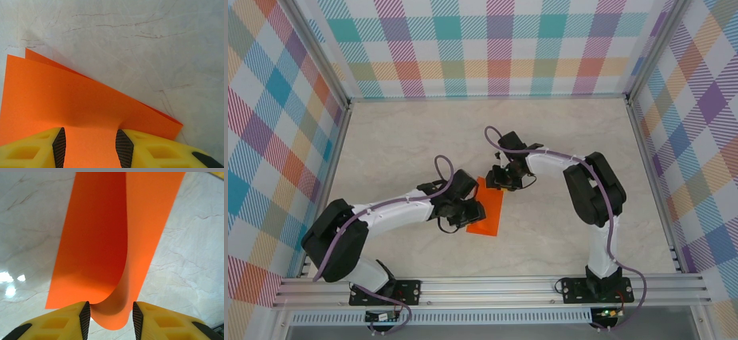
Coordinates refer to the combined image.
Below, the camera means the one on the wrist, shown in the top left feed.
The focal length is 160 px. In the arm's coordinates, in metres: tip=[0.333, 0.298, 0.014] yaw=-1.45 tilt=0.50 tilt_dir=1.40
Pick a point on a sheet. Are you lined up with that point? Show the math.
Sheet: pixel (64, 99)
Going straight down, the gripper lands at: (96, 131)
Error right in the image ~ -0.022 m
Error up in the image ~ 0.016 m
Image right, in the arm's axes = (cos(yaw), sin(yaw)) = (cos(-1.45), sin(-1.45)) = (0.121, -0.993)
Image up, in the arm's axes = (-sin(yaw), cos(yaw)) = (0.993, 0.121)
Move = error right * image right + error up * image up = -0.022 * (0.121, -0.993) + 0.016 * (0.993, 0.121) = (0.013, 0.024) m
Goal = tip + move = (0.333, 0.298) + (0.013, 0.024) = (0.346, 0.322) m
Distance to move = sqrt(0.013**2 + 0.024**2) = 0.027 m
Lined up (within 0.02 m)? 0.027 >= 0.02, so no
